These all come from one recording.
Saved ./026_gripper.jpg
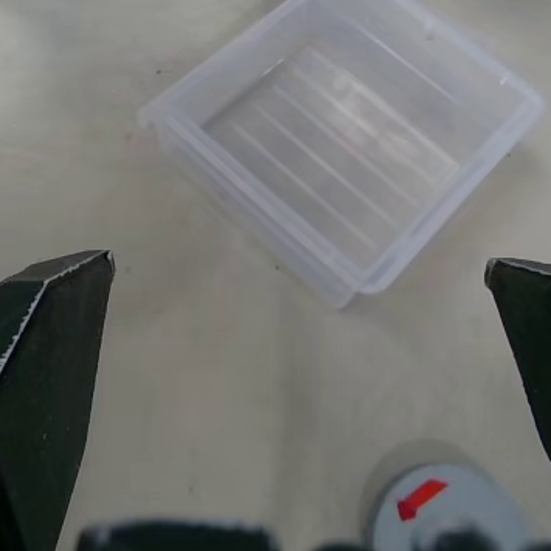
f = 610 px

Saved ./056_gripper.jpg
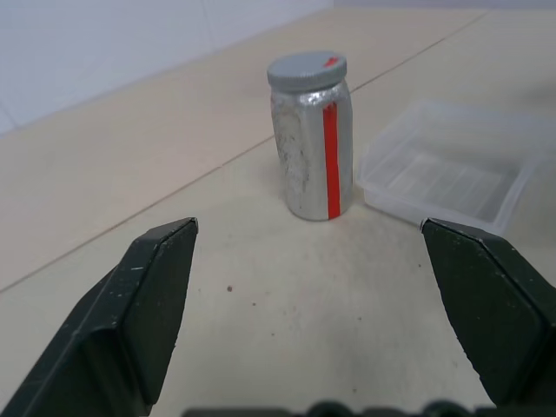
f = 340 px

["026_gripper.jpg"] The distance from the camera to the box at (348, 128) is 25 cm.
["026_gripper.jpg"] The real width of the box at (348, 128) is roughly 11 cm.
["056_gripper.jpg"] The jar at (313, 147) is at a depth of 21 cm.
